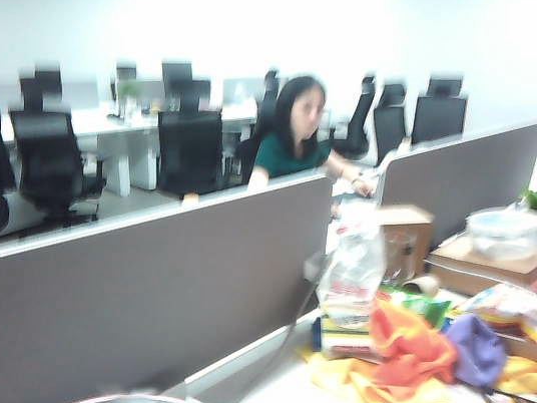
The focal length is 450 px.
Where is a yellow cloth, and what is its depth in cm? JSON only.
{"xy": [518, 379], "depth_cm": 82.4}
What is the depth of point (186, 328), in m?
0.788
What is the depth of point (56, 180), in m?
2.945
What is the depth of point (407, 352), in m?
0.828
